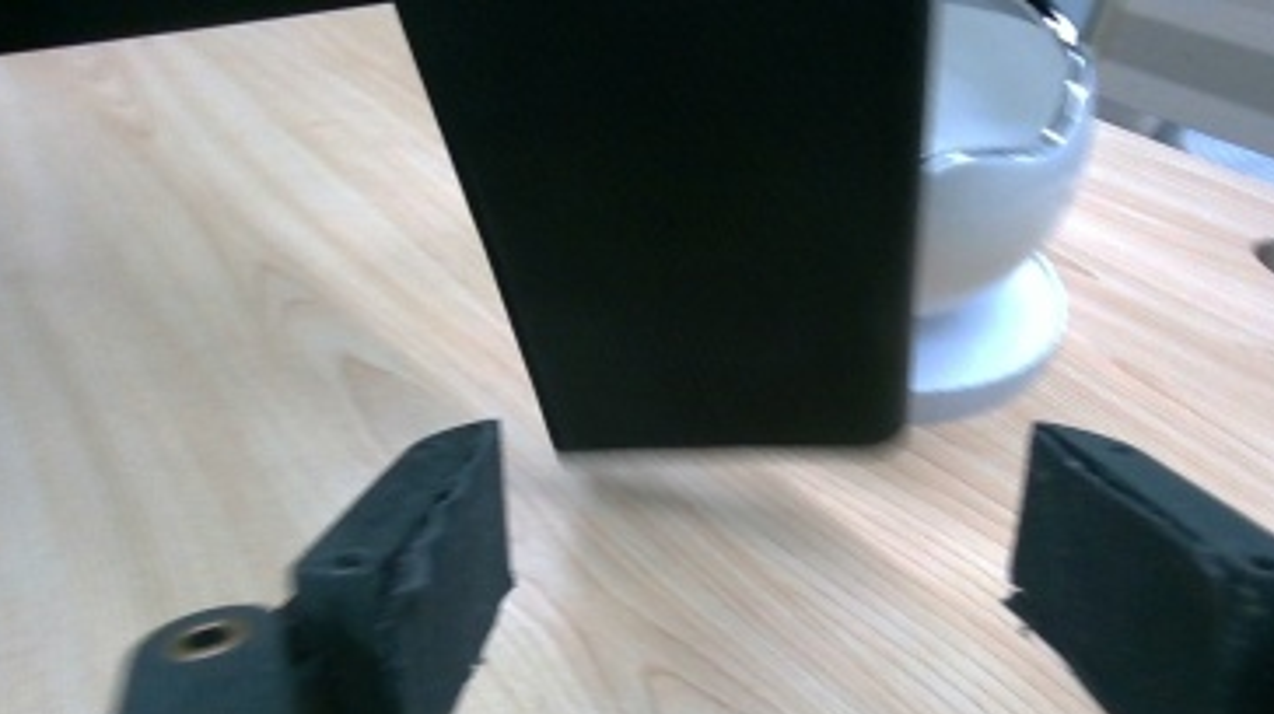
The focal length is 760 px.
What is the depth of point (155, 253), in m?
0.291
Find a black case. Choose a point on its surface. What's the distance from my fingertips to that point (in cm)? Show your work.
Where the fingertips would meet: pixel (755, 463), depth ≈ 11.2 cm
Black case: pixel (684, 131), depth ≈ 15.2 cm
Ahead = object depth − fingertip depth = 15.2 − 11.2 = 4.0 cm
Right of the fingertips ≈ -1.1 cm
Down from the fingertips ≈ -6.4 cm
Distance = √(ahead² + right² + down²) = √(4.0² + (-1.1)² + (-6.4)²) = 7.6 cm
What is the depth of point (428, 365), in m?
0.258
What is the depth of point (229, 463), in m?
0.219
